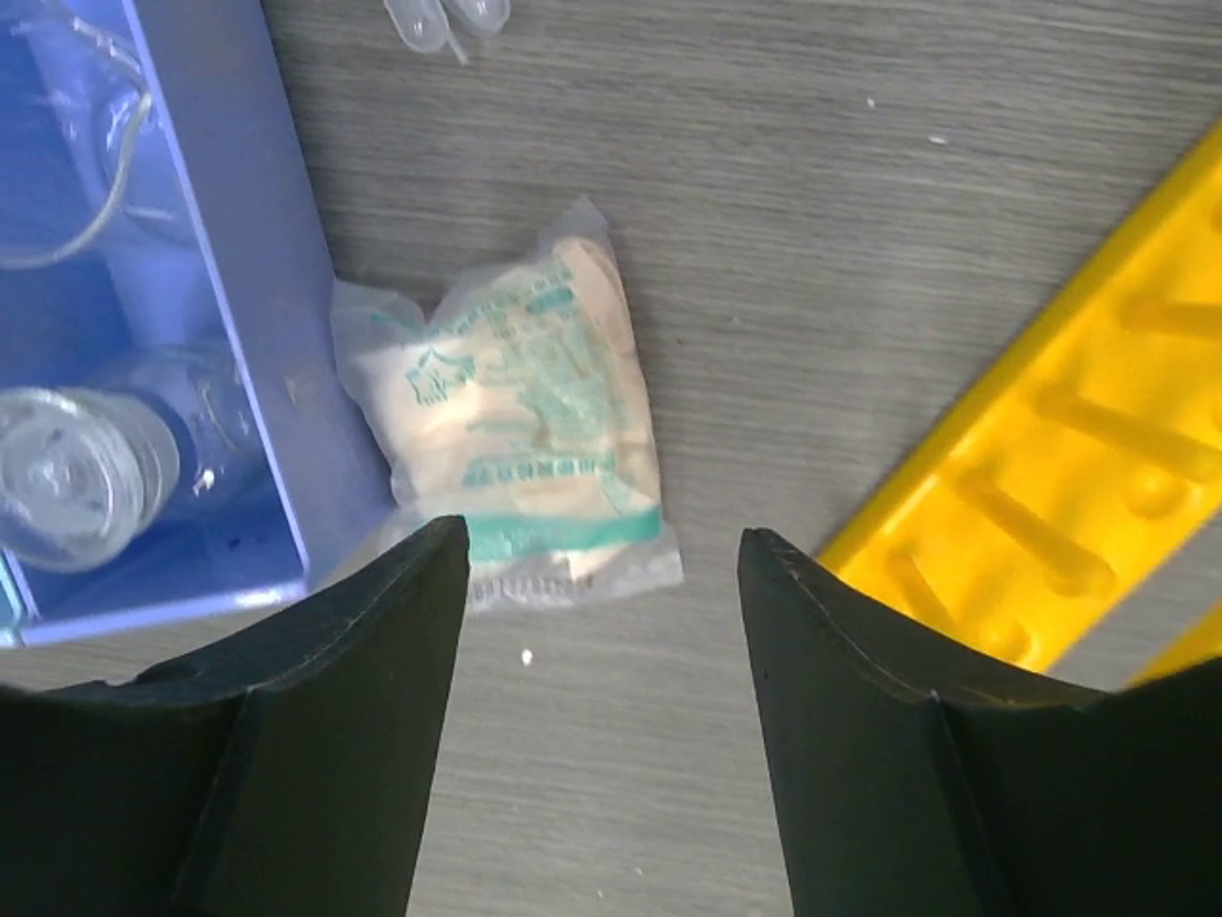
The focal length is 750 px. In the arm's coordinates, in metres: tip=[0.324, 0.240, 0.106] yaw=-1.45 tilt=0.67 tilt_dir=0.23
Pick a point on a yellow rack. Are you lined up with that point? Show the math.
Yellow rack: pixel (1072, 469)
Where the gripper would land if it went straight down: (626, 469)
Offset right in the picture ≈ 0.129 m
Offset up in the picture ≈ 0.000 m
Picture right, in the arm's axes = (cos(yaw), sin(yaw)) = (cos(-1.45), sin(-1.45)) = (0.121, -0.993)
Picture up, in the arm's axes = (-sin(yaw), cos(yaw)) = (0.993, 0.121)
Move = offset right × picture right + offset up × picture up = 0.129 × (0.121, -0.993) + 0.000 × (0.993, 0.121) = (0.016, -0.128) m
Target = tip + move = (0.324, 0.240) + (0.016, -0.128) = (0.340, 0.112) m
Distance to move = √(0.016² + (-0.128)²) = 0.129 m
Lined up (within 0.02 m)? 0.129 ≥ 0.02, so no
